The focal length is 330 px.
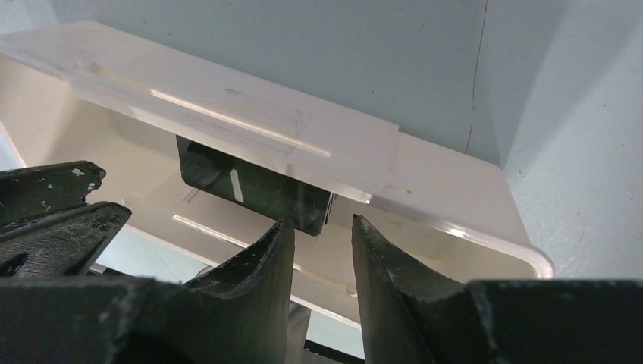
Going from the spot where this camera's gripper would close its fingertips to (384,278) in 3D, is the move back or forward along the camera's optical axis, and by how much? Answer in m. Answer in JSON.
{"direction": "back", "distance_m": 0.072}

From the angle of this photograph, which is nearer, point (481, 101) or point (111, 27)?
point (481, 101)

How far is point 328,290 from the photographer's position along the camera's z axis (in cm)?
18.4

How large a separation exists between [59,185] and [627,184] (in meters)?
0.255

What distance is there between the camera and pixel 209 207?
0.685 ft

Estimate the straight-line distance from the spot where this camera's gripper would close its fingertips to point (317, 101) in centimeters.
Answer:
6.0

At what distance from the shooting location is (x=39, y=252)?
0.122 meters

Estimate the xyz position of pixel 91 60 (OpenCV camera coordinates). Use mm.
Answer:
(-107, -57, 148)

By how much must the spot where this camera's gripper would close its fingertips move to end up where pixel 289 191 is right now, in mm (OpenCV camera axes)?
(-17, -13, 13)

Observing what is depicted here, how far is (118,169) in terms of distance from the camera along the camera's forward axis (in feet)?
0.729

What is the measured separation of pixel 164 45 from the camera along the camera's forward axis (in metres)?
0.179

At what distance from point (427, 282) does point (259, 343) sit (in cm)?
3.9

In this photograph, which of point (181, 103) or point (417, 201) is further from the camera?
point (181, 103)

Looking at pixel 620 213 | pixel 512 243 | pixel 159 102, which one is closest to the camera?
pixel 512 243

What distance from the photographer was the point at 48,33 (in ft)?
0.518

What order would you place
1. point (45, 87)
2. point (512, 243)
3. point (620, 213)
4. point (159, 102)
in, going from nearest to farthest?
point (512, 243) < point (159, 102) < point (620, 213) < point (45, 87)

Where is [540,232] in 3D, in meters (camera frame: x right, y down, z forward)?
(0.118, 0.027, 0.176)

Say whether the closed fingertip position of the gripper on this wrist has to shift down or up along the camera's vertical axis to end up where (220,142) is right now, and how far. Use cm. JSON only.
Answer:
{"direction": "up", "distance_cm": 3.3}

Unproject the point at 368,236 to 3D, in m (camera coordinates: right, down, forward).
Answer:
(0.015, 0.018, 0.112)

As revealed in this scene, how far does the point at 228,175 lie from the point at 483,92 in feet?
0.422

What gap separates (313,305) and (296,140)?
0.313 ft

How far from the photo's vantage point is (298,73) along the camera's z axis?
0.165 metres

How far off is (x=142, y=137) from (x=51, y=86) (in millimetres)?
58

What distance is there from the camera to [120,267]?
400mm

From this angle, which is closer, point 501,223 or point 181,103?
point 501,223

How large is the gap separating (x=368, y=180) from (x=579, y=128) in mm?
97

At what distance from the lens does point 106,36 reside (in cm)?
17.3
